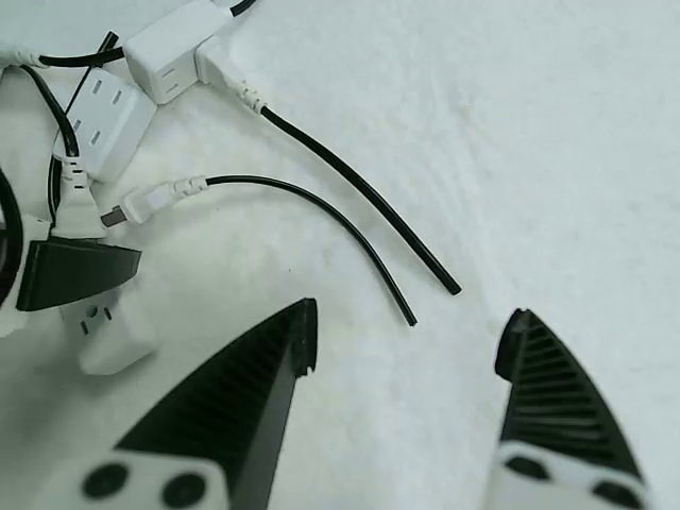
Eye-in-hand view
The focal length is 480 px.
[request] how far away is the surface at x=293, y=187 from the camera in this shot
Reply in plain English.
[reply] The camera sees the surface at x=293, y=187 at a depth of 22.8 cm.
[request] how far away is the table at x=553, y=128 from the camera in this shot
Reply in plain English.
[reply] The camera sees the table at x=553, y=128 at a depth of 22.8 cm.
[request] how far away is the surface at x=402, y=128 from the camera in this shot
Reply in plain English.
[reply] The camera sees the surface at x=402, y=128 at a depth of 23.4 cm.
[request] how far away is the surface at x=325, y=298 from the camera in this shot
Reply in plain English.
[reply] The camera sees the surface at x=325, y=298 at a depth of 22.4 cm.
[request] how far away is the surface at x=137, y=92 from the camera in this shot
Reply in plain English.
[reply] The camera sees the surface at x=137, y=92 at a depth of 22.7 cm.
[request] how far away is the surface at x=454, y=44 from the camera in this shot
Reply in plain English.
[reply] The camera sees the surface at x=454, y=44 at a depth of 23.8 cm.
